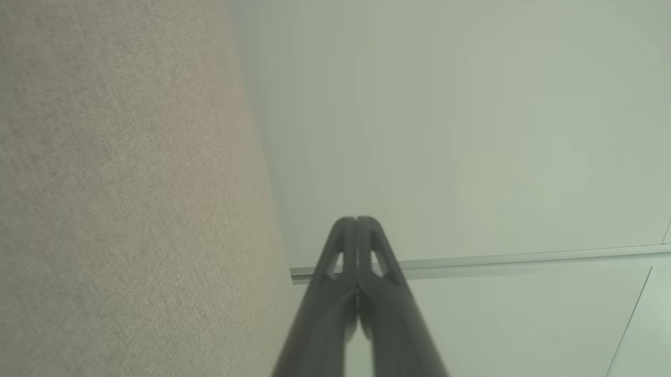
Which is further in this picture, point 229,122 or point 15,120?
point 229,122

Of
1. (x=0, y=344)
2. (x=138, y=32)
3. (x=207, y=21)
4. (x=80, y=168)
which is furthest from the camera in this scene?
(x=207, y=21)

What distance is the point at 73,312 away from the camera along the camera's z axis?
0.592 ft

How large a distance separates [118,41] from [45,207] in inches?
4.18

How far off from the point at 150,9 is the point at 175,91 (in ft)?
0.178

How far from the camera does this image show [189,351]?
0.270 meters

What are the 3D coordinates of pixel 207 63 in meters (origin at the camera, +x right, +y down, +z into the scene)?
(-0.112, -0.111, 0.343)

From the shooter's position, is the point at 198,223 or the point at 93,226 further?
the point at 198,223

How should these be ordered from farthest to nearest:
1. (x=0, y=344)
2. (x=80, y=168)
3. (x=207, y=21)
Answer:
(x=207, y=21), (x=80, y=168), (x=0, y=344)

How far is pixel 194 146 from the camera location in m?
0.301

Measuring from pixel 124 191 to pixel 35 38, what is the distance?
85mm

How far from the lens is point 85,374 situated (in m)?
0.185

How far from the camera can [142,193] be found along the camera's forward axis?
23.3 centimetres

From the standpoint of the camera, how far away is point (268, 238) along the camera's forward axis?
1.535 feet

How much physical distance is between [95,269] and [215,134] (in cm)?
17.2

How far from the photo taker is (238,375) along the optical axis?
341 millimetres

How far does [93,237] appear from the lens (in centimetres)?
19.5

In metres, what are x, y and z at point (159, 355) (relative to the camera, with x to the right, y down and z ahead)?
(-0.110, 0.105, 0.238)

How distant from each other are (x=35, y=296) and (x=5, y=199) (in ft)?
0.141

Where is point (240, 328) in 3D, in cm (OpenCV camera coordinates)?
(-8.8, 13.2, 35.6)

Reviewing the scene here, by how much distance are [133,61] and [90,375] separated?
0.580 feet

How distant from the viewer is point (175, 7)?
292 mm
